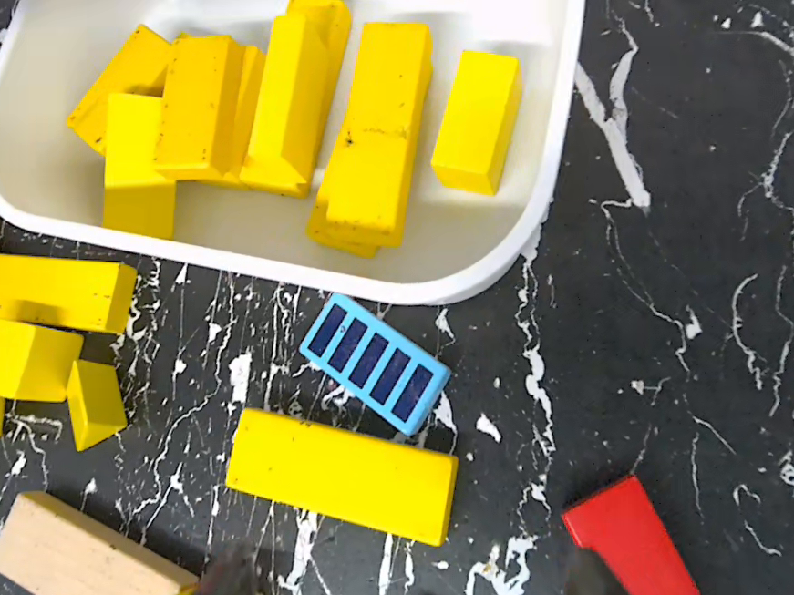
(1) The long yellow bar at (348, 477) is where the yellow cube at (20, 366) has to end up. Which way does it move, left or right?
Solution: Right
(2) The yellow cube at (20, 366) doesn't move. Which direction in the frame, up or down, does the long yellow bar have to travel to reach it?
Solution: Up
